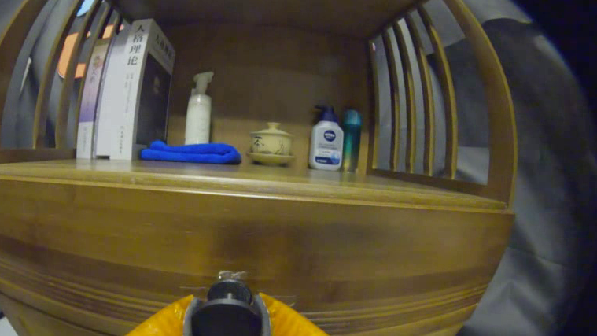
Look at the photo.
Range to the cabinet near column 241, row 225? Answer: 137 mm
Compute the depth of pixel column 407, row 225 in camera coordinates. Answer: 162 mm
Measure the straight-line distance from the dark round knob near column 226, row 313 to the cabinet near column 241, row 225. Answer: 58 mm
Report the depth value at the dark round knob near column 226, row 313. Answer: 96 mm
